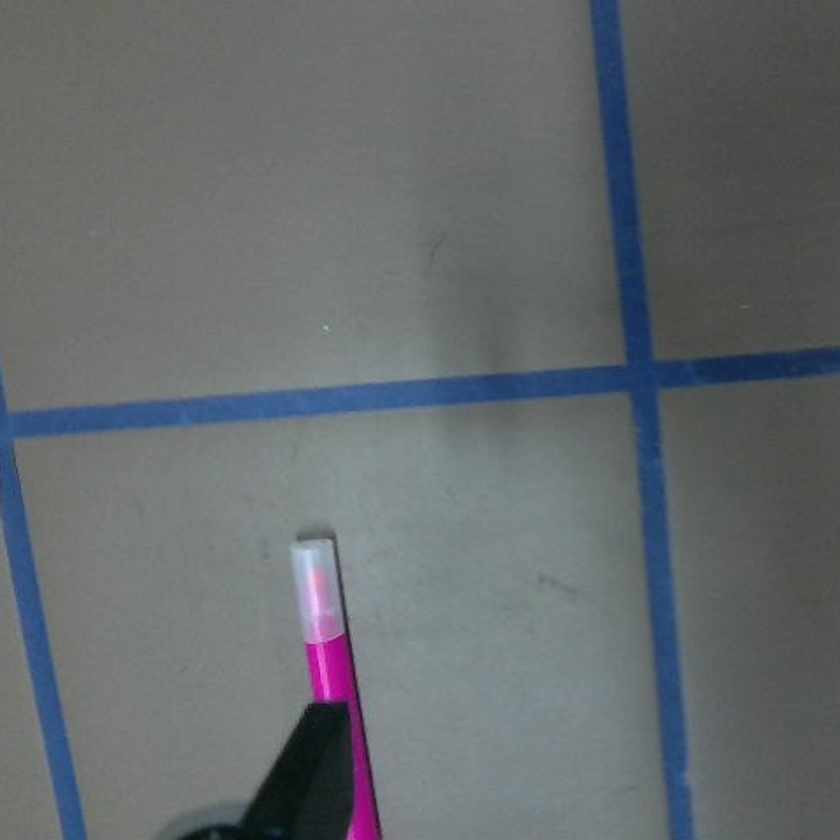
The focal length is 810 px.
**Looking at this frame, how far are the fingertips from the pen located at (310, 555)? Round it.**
17 cm

